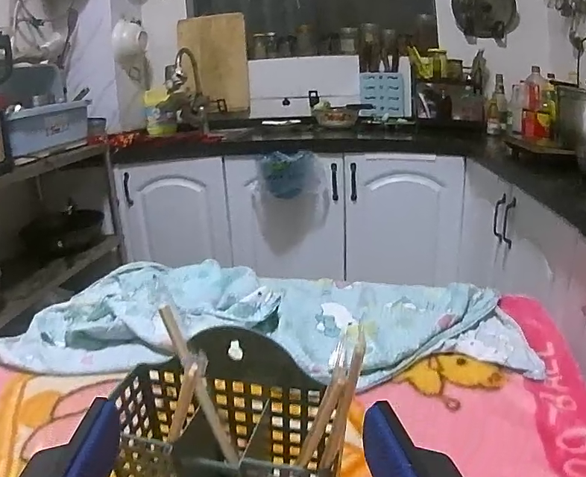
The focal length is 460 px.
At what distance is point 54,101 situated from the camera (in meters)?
1.335

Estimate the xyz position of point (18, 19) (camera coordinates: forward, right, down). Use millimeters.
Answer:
(1435, -1046, -915)

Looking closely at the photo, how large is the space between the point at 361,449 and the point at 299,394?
0.129 m

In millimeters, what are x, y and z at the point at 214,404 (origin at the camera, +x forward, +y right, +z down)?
(339, -61, 130)

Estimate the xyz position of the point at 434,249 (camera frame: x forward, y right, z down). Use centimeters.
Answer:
(153.1, 48.8, 3.0)

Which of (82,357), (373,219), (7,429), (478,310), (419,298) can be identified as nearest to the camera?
(7,429)

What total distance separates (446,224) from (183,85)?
3.847ft

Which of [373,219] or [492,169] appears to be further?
[373,219]

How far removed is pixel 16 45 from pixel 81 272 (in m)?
0.956

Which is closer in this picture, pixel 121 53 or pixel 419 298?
pixel 419 298

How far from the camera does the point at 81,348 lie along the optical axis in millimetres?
578

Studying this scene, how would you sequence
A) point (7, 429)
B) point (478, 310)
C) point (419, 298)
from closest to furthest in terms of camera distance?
point (7, 429) < point (478, 310) < point (419, 298)

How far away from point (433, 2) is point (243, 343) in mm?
1964

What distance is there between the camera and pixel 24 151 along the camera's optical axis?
47.26 inches

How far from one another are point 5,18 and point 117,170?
0.794m

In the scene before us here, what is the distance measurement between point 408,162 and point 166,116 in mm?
1087

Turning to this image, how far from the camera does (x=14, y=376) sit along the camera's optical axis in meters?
0.520

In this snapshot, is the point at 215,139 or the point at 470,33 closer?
the point at 215,139

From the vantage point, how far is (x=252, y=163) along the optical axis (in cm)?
153.2

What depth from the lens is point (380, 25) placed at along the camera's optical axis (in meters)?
1.894

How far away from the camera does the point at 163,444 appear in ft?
0.912

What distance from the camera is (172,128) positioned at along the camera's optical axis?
1.949m

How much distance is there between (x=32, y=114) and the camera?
3.961 ft
